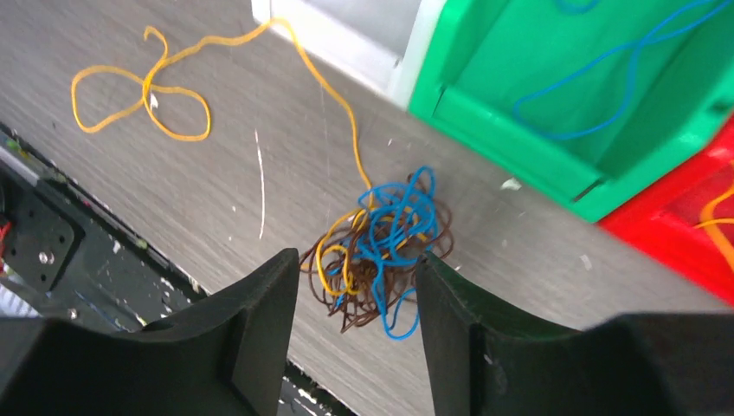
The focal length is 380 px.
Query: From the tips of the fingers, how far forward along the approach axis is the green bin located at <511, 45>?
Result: approx. 14.7 centimetres
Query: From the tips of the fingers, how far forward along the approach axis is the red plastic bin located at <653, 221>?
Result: approx. 2.9 centimetres
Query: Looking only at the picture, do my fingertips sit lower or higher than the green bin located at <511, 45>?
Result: lower
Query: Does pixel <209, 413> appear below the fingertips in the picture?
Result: yes
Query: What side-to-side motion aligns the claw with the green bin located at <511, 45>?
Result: right: 9.6 centimetres
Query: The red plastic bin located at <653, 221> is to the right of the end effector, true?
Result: yes
